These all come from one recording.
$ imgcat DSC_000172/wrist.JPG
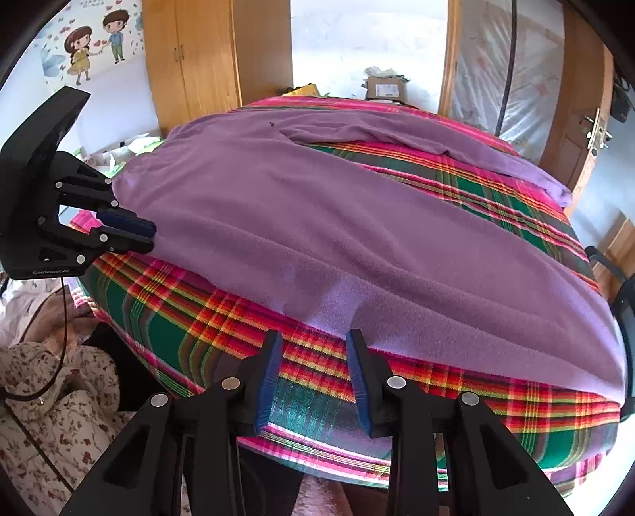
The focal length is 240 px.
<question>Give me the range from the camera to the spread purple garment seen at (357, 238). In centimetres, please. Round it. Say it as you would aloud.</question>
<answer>seventeen centimetres</answer>
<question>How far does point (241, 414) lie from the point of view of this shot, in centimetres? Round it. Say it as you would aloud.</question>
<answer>seven centimetres</answer>
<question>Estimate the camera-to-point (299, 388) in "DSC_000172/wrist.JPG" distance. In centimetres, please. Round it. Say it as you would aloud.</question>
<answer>eleven centimetres</answer>
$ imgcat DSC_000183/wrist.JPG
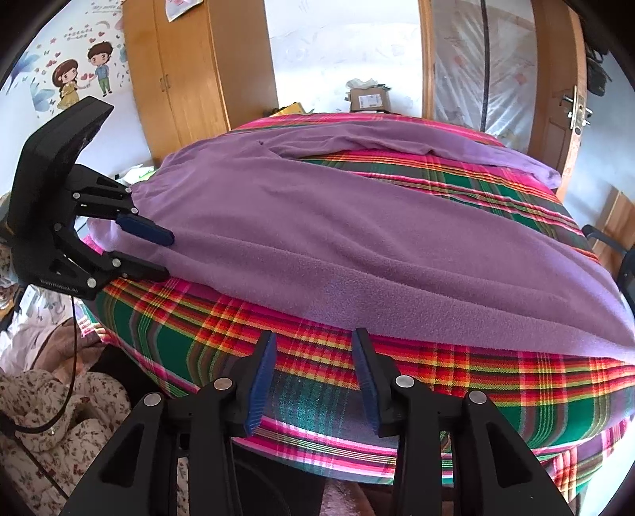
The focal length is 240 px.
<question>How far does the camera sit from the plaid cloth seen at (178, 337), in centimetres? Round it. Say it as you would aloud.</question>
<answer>fourteen centimetres</answer>
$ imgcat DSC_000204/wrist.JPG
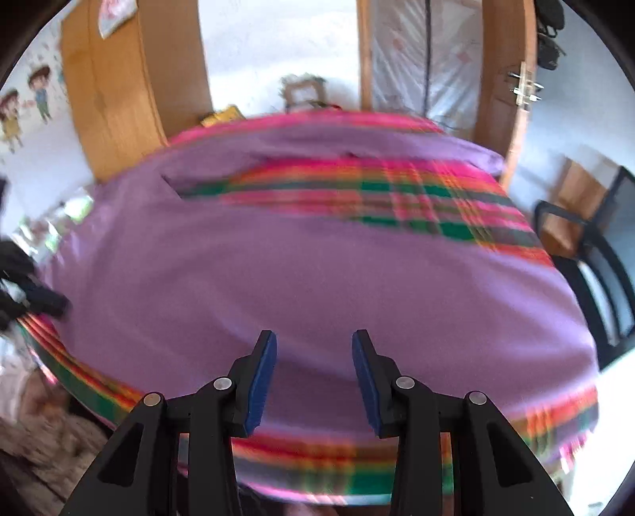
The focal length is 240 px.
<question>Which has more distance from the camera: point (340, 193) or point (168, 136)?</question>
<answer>point (168, 136)</answer>
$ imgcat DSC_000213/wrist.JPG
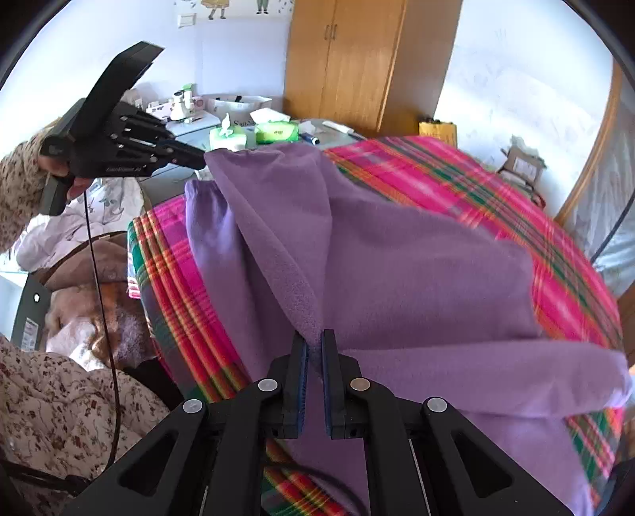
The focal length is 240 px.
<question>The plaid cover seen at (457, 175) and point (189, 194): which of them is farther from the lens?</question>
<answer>the plaid cover seen at (457, 175)</answer>
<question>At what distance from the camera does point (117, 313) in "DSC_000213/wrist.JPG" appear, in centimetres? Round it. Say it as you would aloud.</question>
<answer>forty centimetres</answer>
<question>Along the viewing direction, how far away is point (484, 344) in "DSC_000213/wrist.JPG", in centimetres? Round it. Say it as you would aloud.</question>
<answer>fourteen centimetres</answer>
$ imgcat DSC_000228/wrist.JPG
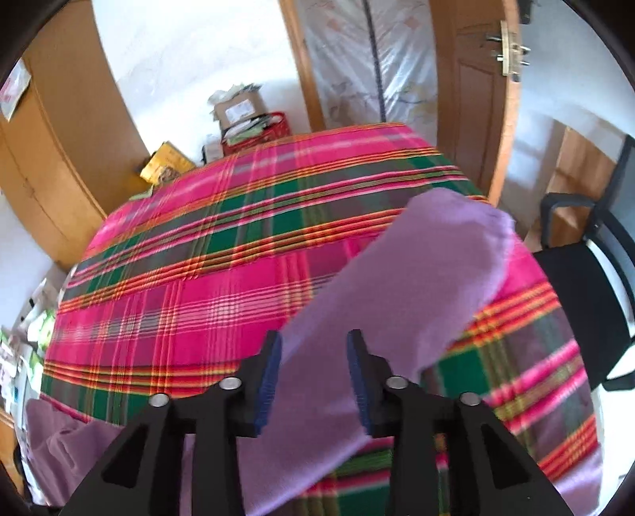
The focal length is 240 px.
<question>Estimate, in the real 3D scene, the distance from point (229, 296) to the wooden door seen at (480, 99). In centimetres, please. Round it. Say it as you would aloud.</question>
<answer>ninety-nine centimetres</answer>
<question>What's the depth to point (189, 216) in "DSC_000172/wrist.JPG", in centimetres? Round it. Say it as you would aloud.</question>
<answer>nineteen centimetres</answer>
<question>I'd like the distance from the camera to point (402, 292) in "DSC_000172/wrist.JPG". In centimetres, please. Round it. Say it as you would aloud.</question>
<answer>fourteen centimetres</answer>
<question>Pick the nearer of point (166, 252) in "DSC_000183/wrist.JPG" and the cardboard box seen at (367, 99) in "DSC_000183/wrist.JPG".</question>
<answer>point (166, 252) in "DSC_000183/wrist.JPG"</answer>
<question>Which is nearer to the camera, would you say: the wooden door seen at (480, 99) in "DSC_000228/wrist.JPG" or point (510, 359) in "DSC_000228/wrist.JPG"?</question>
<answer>point (510, 359) in "DSC_000228/wrist.JPG"</answer>
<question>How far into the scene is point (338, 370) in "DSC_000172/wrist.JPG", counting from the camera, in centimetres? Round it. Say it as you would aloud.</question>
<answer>eleven centimetres</answer>
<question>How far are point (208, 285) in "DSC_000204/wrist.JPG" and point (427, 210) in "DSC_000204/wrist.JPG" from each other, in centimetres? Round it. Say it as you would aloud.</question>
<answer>twenty-one centimetres</answer>
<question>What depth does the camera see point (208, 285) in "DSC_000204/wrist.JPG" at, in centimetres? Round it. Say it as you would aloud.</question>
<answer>sixteen centimetres</answer>
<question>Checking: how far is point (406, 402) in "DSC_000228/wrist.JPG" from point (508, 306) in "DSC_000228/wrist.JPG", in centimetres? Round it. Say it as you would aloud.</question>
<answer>sixteen centimetres</answer>
